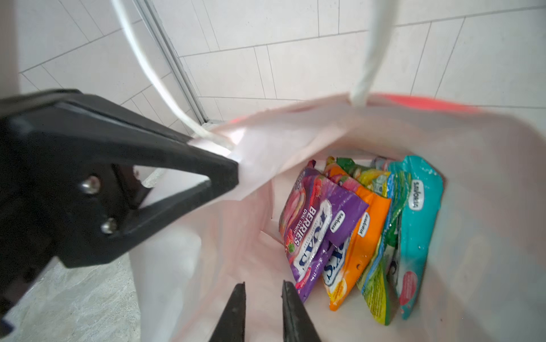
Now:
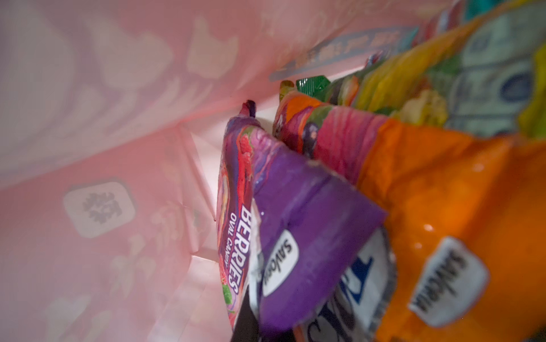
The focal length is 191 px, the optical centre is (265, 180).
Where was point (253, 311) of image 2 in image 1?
on the gripper
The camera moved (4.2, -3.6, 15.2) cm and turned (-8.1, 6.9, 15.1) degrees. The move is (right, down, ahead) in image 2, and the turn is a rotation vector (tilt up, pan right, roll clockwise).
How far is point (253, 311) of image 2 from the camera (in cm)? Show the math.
In image 1: it moves with the camera, so can't triangulate
Estimated depth ≈ 6.9 cm
